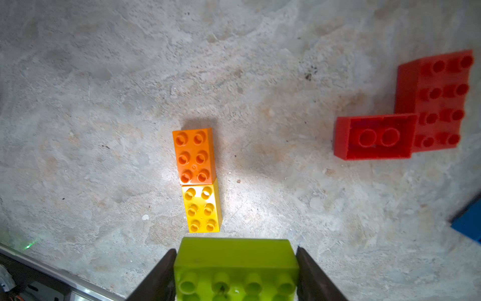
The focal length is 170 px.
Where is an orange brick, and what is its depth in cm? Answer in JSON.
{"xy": [193, 141], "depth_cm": 15.1}
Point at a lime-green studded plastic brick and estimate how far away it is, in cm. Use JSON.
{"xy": [223, 269], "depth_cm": 7.8}
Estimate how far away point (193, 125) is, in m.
0.170
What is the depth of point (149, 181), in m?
0.187
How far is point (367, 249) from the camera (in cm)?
17.6
